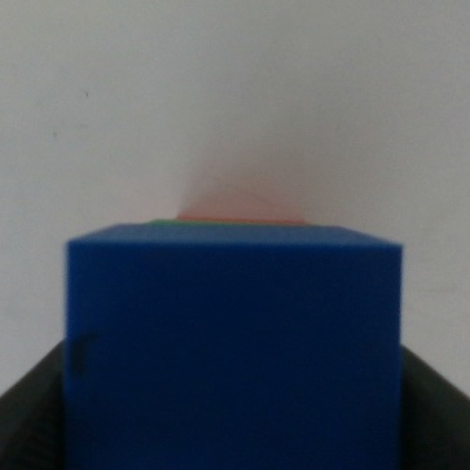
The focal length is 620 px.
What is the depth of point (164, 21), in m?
0.233
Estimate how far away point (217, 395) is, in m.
0.097
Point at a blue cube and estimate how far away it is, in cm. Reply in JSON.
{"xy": [231, 371], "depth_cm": 9.7}
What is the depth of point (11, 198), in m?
0.237
